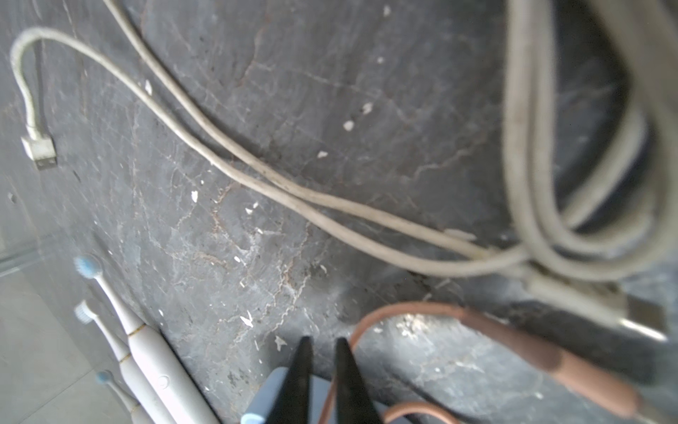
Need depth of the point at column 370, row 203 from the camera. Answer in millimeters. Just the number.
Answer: 80
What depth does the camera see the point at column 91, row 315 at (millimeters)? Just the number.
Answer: 257
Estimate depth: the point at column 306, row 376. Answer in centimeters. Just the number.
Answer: 7.3
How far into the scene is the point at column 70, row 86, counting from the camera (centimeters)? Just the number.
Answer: 14.2
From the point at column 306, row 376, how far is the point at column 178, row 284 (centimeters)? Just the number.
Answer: 13.7
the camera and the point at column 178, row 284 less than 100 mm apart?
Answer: No
